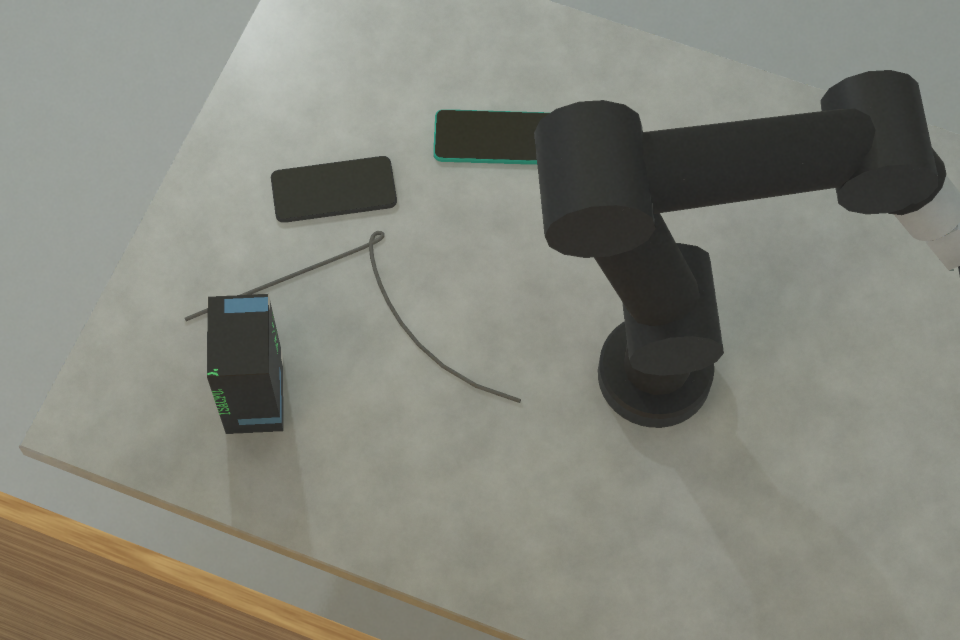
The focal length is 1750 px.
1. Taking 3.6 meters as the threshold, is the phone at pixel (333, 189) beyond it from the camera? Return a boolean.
False
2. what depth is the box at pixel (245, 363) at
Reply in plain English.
The box at pixel (245, 363) lies at roughly 1.83 meters from the camera.
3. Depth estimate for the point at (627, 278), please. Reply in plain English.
The distance between the lens and the point at (627, 278) is 1.69 meters.
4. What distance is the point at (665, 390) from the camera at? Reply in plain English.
Along the camera's viewing axis, the point at (665, 390) is 1.95 meters out.
